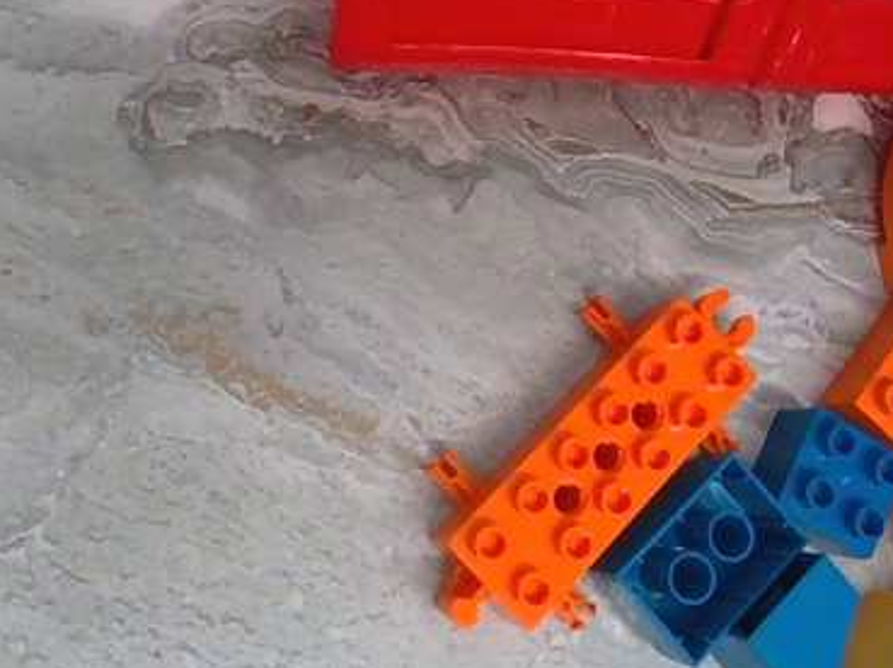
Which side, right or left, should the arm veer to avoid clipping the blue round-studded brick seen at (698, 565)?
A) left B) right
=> A
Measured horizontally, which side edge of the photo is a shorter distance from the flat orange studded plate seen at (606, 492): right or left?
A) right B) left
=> A
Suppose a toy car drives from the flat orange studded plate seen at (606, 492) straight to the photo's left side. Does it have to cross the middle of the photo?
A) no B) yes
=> B
